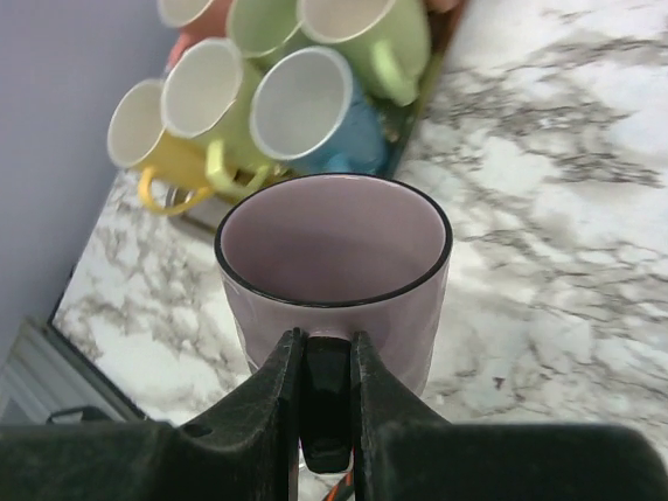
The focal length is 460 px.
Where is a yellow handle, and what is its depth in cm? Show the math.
Pixel: (398, 87)
Opposite edges: (373, 46), (410, 101)
Apparent span = √((410 − 373)² + (101 − 46)²) = 66 px
Real span ≈ 4.5 cm
Depth = focal length × real span ÷ apparent span = 460 × 4.5 ÷ 66 = 31.4 cm
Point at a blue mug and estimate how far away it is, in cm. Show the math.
Pixel: (313, 122)
Opposite edges: (251, 110), (375, 110)
Apparent span = 375 − 251 = 124 px
Real span ≈ 9.1 cm
Depth = focal length × real span ÷ apparent span = 460 × 9.1 ÷ 124 = 33.8 cm
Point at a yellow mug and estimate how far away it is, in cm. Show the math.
Pixel: (211, 84)
Opposite edges: (181, 60), (272, 174)
Apparent span = √((272 − 181)² + (174 − 60)²) = 146 px
Real span ≈ 11.6 cm
Depth = focal length × real span ÷ apparent span = 460 × 11.6 ÷ 146 = 36.5 cm
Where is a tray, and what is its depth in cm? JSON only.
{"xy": [199, 222], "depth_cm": 48.8}
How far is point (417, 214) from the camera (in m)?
0.20
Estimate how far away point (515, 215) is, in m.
0.34
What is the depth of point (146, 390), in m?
0.49
